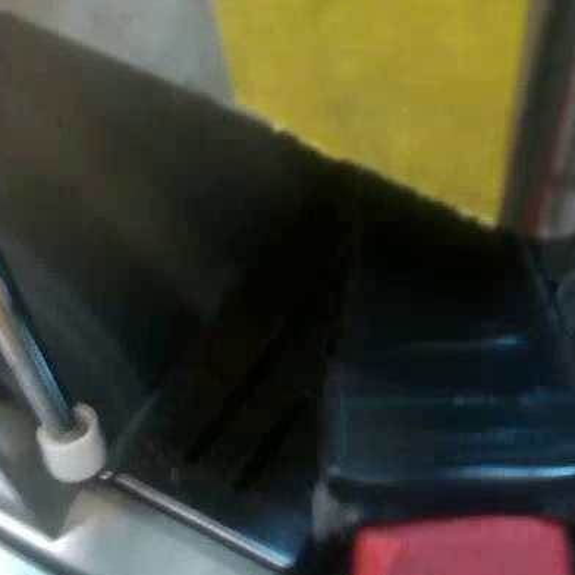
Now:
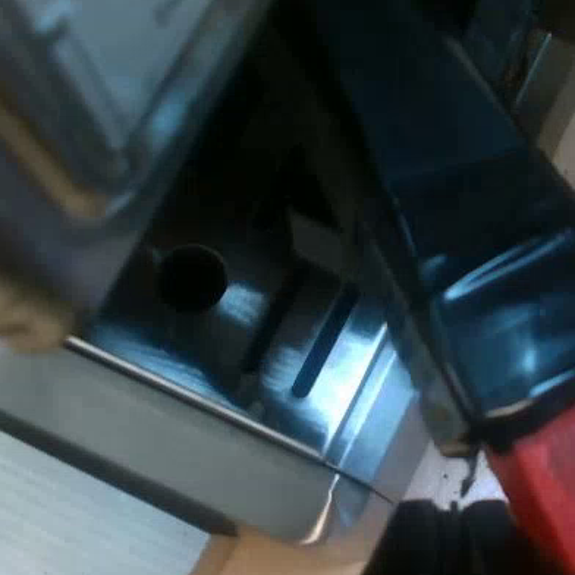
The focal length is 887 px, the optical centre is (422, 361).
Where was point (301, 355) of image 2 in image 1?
hidden
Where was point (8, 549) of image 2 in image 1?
out of view
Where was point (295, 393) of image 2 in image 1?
out of view
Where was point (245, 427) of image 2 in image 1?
out of view
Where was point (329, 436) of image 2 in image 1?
out of view
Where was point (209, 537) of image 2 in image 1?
out of view
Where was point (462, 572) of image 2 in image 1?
on the gripper
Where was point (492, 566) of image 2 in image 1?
on the gripper
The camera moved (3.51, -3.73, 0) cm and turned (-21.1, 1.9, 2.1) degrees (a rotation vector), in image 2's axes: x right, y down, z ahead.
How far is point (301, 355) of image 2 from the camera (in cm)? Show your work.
In image 1: hidden, so can't triangulate
Depth ≈ 23.7 cm
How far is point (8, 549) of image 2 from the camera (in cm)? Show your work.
In image 1: out of view, so can't triangulate
Depth ≈ 22.5 cm
